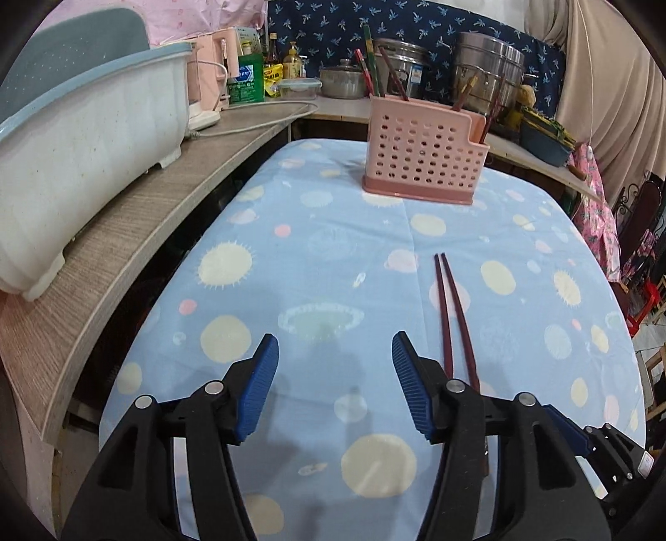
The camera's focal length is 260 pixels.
Question: With the surface at (302, 405) as zero, what's the depth of the surface at (148, 313)?
Options: 0.026 m | 0.015 m | 0.082 m | 0.046 m
Answer: 0.046 m

Question: Which one is more in the foreground, the surface at (302, 311) or the surface at (485, 211)?
Options: the surface at (485, 211) | the surface at (302, 311)
Answer: the surface at (302, 311)

Question: How far is the surface at (368, 182) from me, looking through this camera?
Options: 0.094 m | 0.185 m | 0.721 m | 0.365 m
Answer: 0.365 m

Question: Which sits in front relative to the camera, the surface at (413, 224) or the surface at (373, 289)?
Options: the surface at (413, 224) | the surface at (373, 289)
Answer: the surface at (373, 289)

Question: Checking: how far is the surface at (368, 182) from the surface at (485, 211)?
Options: 0.583 m | 0.997 m | 0.341 m | 0.200 m
Answer: 0.200 m

